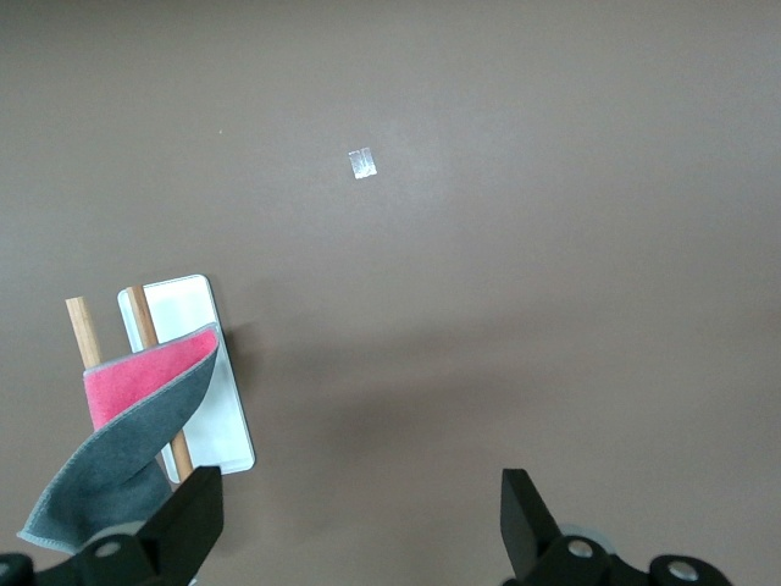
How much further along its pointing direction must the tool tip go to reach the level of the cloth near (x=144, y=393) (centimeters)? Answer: approx. 26 centimeters
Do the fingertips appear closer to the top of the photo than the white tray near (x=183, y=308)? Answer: no
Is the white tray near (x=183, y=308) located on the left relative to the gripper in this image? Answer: yes
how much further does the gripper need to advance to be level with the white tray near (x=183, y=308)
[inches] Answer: approx. 15 inches
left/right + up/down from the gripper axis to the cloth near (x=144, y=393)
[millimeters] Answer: left by 217 millimeters, down by 48 millimeters
